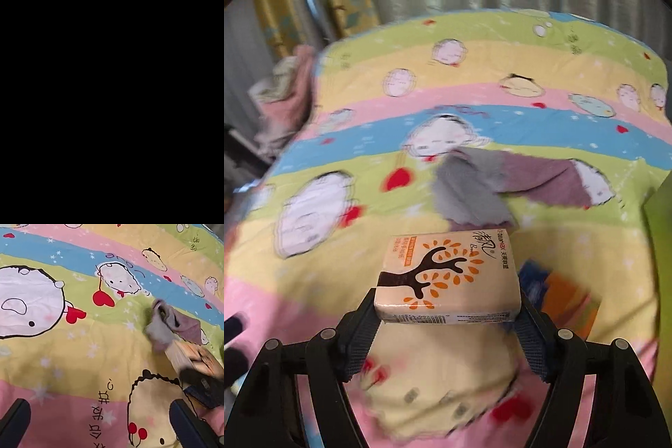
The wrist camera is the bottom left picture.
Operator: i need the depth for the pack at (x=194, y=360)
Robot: 19.8 cm.
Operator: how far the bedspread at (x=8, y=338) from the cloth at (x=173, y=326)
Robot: 25.8 cm.
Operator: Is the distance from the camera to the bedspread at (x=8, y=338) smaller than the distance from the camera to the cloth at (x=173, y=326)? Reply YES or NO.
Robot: YES.
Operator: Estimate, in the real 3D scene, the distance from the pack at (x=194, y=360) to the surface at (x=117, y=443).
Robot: 12.3 cm.
